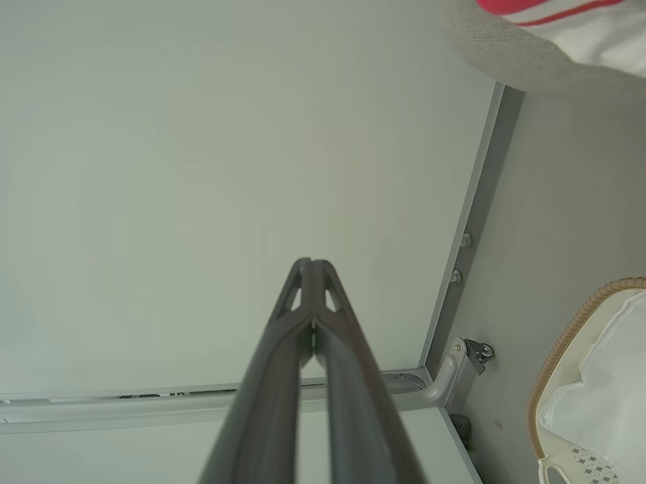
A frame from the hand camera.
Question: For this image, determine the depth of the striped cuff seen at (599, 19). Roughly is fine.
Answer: Approx. 14cm

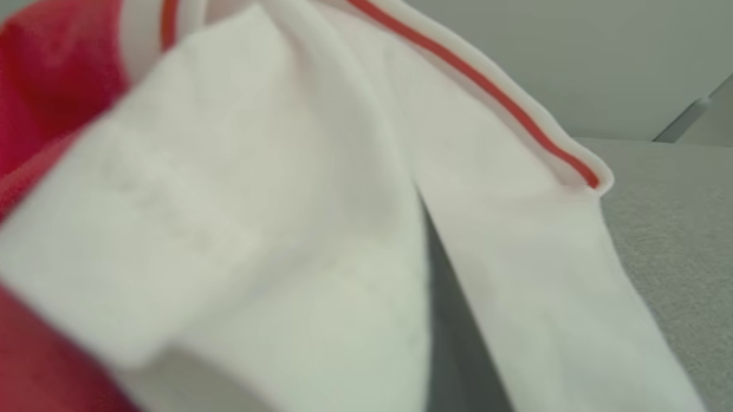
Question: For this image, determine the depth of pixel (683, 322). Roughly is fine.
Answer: Approx. 31cm

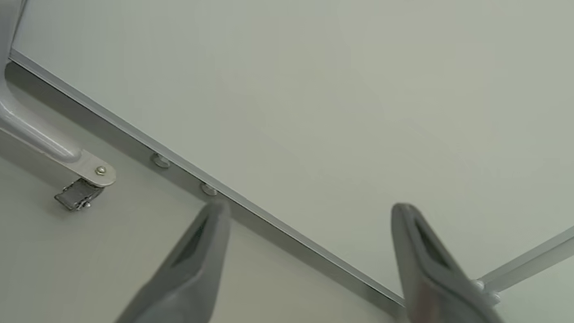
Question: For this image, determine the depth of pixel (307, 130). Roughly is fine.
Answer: Approx. 65cm

